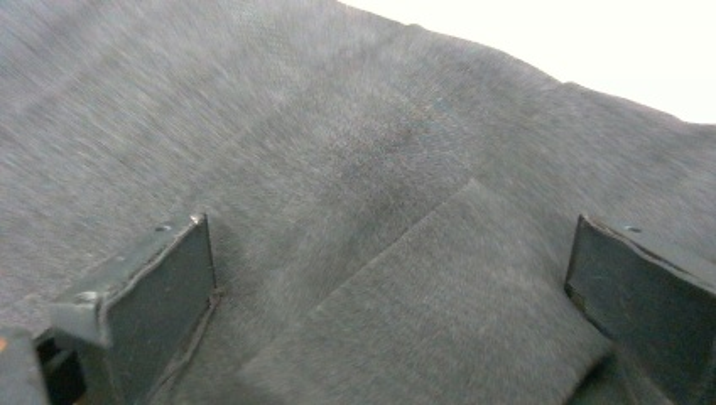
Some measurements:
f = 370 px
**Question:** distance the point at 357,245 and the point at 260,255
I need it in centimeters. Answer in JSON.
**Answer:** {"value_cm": 2.6}

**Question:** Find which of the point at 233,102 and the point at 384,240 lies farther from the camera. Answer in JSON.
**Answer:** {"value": "point at 233,102"}

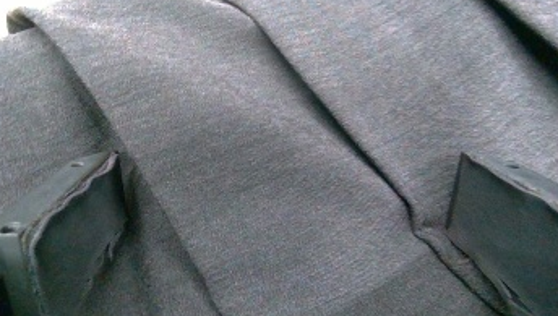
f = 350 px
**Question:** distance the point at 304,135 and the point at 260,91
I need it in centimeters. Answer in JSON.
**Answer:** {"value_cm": 2.0}

